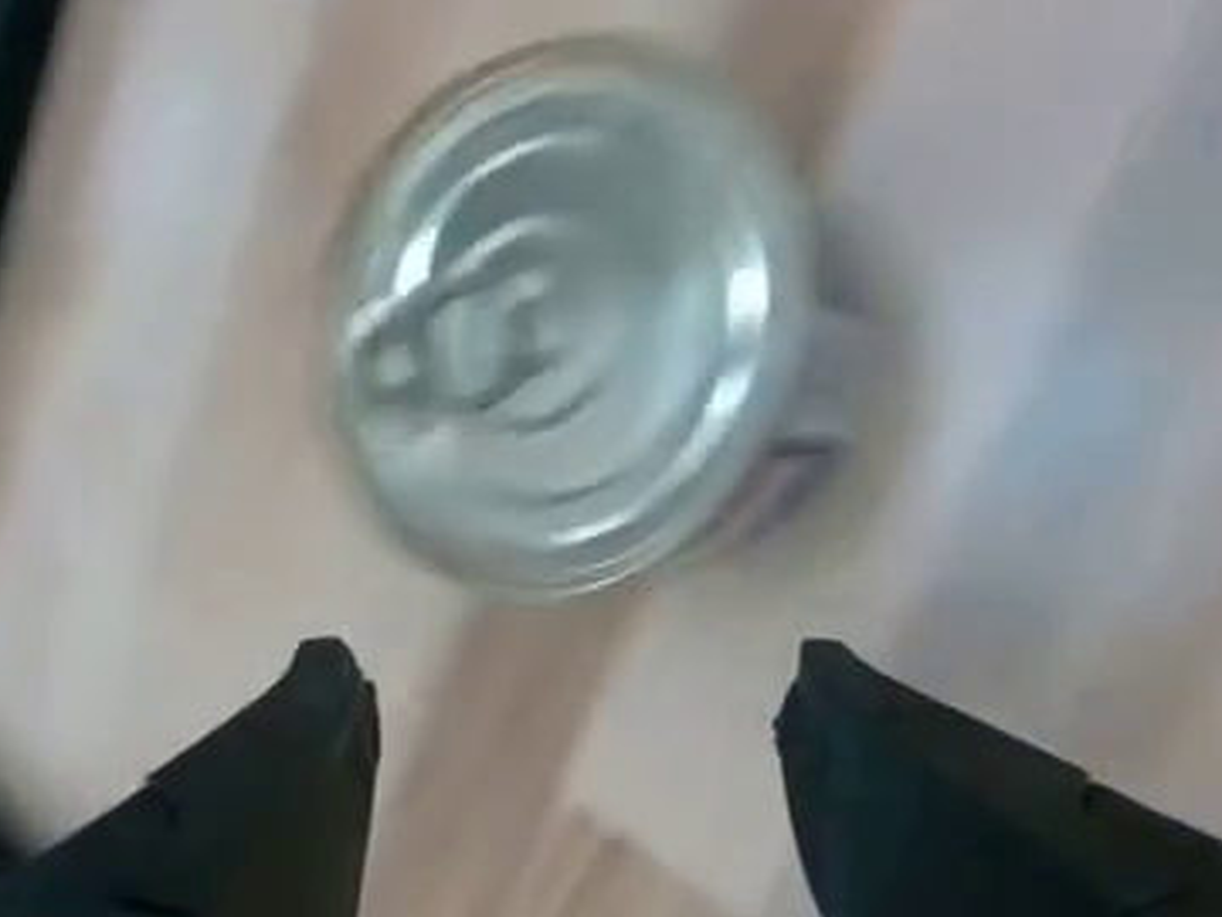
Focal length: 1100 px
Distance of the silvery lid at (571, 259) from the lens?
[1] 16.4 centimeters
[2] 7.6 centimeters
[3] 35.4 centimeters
[1]

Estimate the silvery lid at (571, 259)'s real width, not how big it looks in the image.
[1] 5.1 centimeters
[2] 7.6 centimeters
[2]

